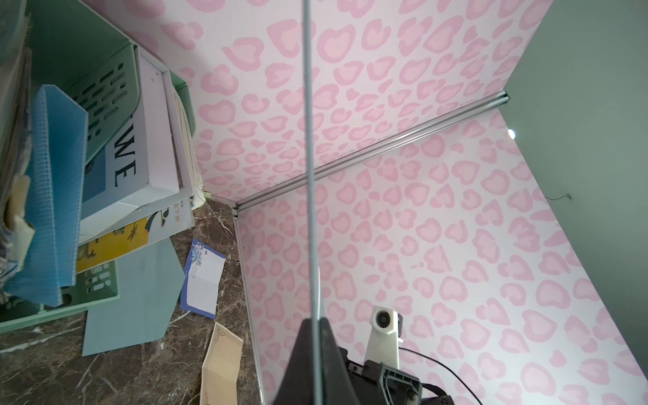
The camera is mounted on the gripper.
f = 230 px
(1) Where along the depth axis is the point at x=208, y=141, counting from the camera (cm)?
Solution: The camera is separated from the point at x=208, y=141 by 54 cm.
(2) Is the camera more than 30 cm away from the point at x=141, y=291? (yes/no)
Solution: Yes.
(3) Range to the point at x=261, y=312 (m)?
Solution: The camera sees the point at x=261, y=312 at a depth of 0.81 m.
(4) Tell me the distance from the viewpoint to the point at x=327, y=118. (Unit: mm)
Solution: The camera is separated from the point at x=327, y=118 by 589 mm.
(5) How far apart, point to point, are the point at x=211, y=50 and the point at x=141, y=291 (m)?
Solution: The real-world distance between the point at x=211, y=50 and the point at x=141, y=291 is approximately 0.44 m.
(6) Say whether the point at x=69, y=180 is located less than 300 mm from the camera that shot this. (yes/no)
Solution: Yes.
